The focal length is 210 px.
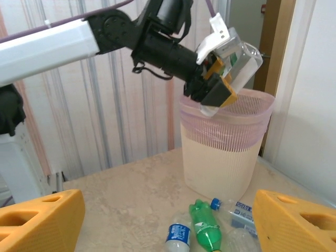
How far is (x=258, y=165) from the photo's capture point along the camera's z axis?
31.39 inches

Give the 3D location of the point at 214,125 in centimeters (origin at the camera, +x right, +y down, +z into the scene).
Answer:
(11.7, 0.2, 50.8)

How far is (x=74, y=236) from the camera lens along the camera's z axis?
0.286ft

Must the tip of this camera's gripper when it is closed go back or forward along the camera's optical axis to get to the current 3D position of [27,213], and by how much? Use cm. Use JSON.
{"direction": "back", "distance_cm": 2.2}

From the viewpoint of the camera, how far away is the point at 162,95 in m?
0.88

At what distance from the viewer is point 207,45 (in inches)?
13.96

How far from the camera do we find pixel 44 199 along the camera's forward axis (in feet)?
0.27

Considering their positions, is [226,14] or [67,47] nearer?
[67,47]

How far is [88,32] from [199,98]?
216 millimetres

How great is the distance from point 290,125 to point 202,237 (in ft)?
1.81

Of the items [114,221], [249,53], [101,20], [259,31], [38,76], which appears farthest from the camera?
[259,31]

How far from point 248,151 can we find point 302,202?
19.49 inches

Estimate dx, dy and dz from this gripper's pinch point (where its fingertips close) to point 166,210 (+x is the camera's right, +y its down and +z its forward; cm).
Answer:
(-0.1, 22.2, 52.1)

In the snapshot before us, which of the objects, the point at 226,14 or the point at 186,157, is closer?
the point at 186,157

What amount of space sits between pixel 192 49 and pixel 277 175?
58.7cm

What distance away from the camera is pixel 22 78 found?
32.9cm

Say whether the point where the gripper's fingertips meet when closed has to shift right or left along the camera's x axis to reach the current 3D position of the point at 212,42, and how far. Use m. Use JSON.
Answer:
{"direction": "right", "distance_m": 0.077}

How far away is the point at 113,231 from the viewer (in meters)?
0.56

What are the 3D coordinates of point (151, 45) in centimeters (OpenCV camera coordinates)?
(-2.5, -13.3, 34.8)

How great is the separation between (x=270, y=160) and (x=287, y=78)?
1.155ft

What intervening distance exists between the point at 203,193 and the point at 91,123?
476 mm

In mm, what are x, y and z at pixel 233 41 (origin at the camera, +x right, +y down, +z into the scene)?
(109, -137, 337)

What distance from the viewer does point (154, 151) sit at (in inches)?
37.93

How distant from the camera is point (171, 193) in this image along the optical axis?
0.68 m

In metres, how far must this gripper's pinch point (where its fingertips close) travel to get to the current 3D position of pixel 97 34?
0.30

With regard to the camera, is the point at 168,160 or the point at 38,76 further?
the point at 168,160

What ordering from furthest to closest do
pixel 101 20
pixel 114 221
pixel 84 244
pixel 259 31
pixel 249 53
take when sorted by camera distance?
1. pixel 259 31
2. pixel 114 221
3. pixel 84 244
4. pixel 249 53
5. pixel 101 20
